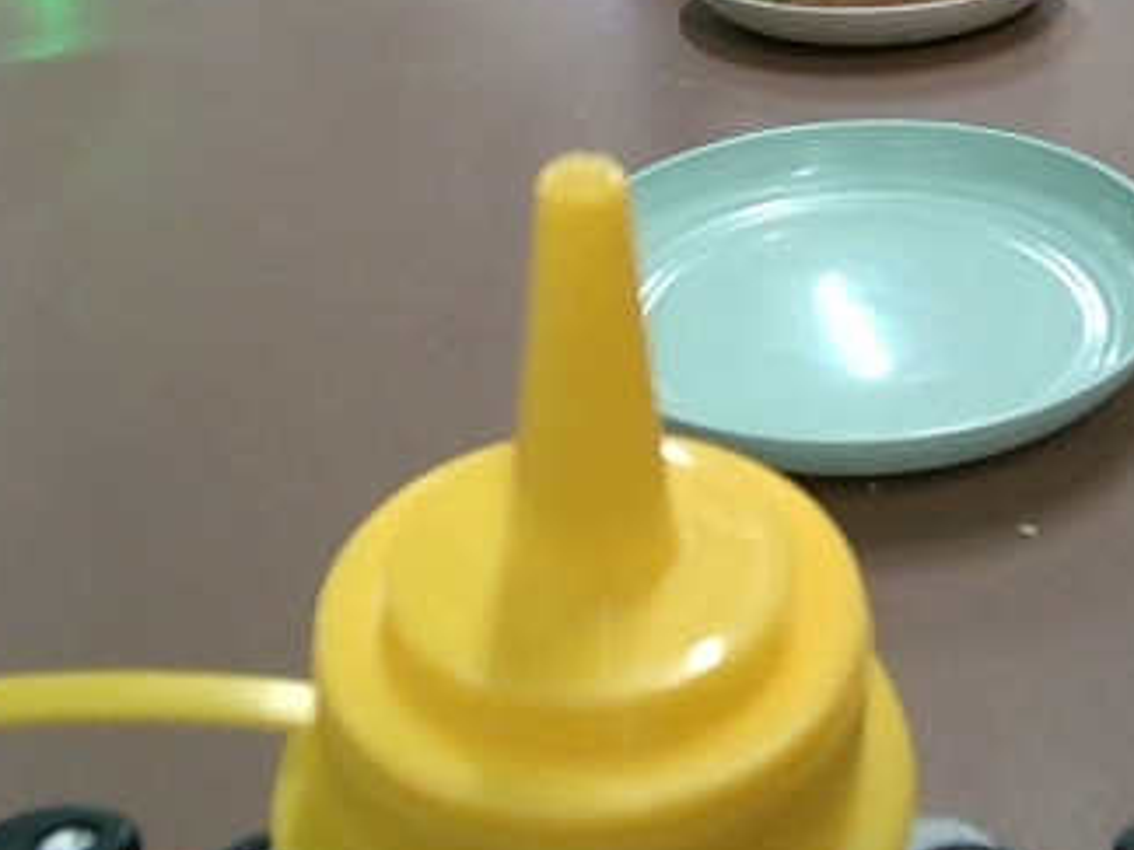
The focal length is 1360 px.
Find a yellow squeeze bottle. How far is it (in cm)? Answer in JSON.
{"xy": [600, 781], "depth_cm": 9.2}
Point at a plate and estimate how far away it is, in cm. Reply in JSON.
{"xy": [887, 295], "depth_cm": 43.7}
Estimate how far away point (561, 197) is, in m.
0.10
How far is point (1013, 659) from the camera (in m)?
0.31
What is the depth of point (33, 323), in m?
0.48
